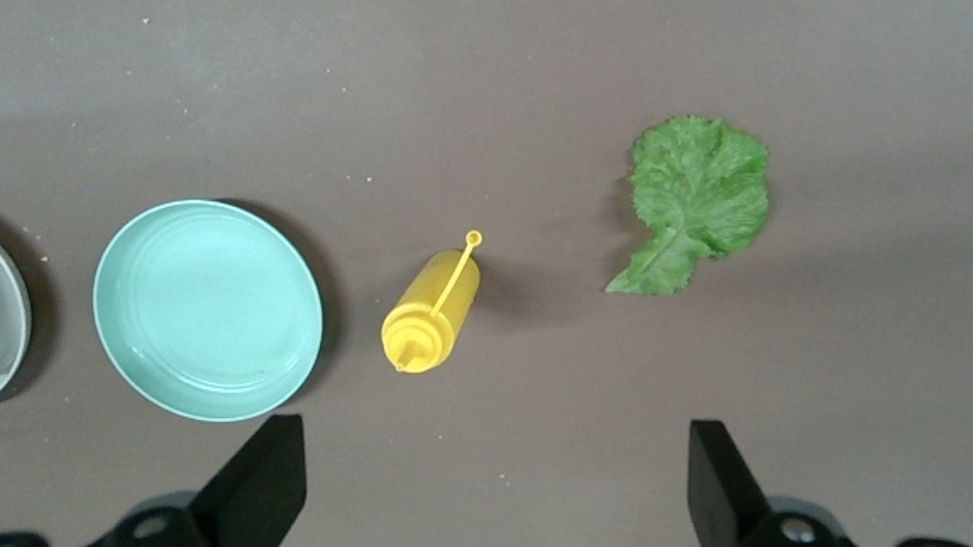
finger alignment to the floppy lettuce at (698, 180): Right by 5.5 inches, up by 1.1 inches.
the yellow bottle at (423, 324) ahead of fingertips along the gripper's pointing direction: 9.8 inches.
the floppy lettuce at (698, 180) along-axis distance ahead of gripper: 14.8 inches.
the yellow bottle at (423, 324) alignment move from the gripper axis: Left by 2.5 inches, down by 2.0 inches.
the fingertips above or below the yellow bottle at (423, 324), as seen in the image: Below.
